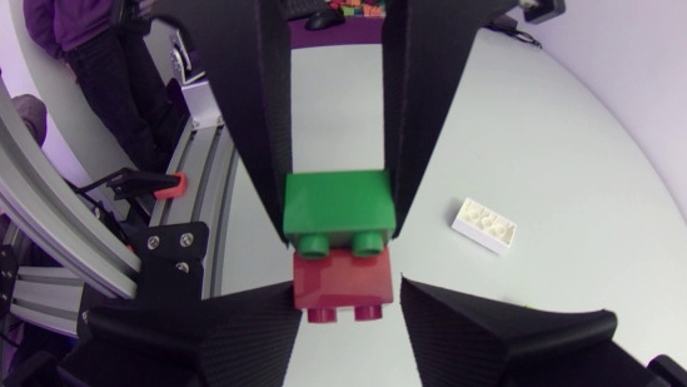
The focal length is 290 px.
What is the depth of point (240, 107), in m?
0.064
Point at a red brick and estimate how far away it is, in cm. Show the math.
Position in the image: (342, 287)
Endpoints: (292, 287), (391, 281)
Span in pixels = sqrt((391 - 292)^2 + (287 - 281)^2) = 99 px
Real span: about 3.1 cm
Distance from the camera = focal length * real span / span in pixels = 290 * 3.1 / 99 = 9.1 cm
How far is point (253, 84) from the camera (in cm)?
6.1
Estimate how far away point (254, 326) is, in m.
0.079
